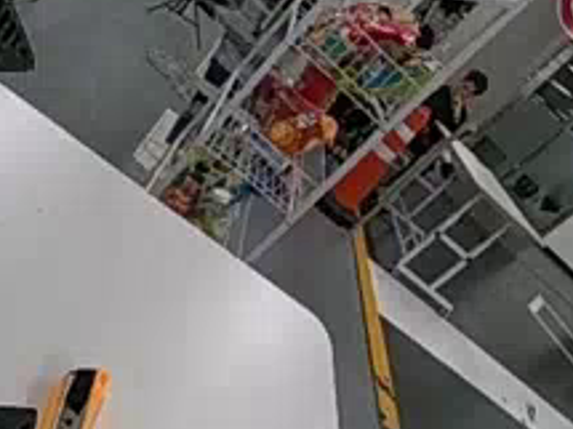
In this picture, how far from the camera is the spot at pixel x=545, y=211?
Around 637.7cm.
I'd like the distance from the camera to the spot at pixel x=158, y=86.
Around 302.2cm.
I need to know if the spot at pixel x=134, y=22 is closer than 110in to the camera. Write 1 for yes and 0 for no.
0
